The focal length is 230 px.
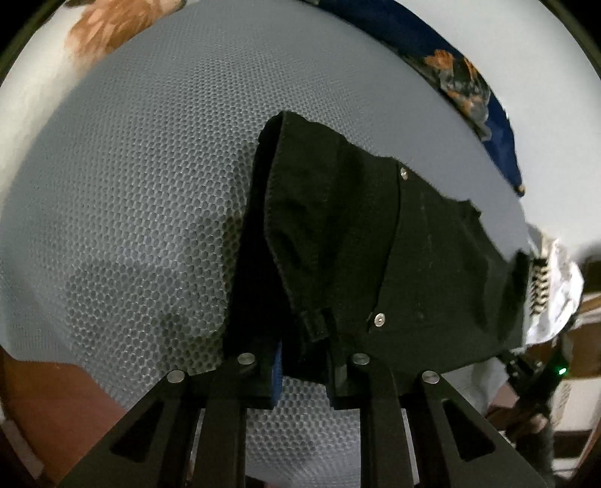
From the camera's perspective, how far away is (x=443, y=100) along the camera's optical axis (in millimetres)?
369

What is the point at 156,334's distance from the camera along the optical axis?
11.5 centimetres

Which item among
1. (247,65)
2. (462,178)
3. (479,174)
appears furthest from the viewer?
(479,174)

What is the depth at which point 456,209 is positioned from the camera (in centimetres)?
24.4

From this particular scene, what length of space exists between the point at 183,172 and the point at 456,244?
28.0cm

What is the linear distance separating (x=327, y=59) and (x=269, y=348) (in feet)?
1.059

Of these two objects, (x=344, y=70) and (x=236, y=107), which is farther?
(x=344, y=70)

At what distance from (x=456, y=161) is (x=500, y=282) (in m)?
0.224

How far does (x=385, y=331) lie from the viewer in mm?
169

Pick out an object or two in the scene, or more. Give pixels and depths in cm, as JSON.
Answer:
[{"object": "bed", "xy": [150, 188], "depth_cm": 12.4}]

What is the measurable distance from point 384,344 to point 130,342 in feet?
0.595

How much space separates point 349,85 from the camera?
0.224 metres

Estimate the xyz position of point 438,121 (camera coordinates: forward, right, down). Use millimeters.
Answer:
(319, 249, -244)

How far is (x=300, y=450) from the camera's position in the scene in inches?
5.40

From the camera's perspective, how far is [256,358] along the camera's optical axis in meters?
0.076

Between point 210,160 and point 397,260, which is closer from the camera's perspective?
point 210,160

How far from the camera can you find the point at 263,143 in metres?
0.139

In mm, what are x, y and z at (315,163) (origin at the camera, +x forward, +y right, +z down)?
(143, 9, -60)
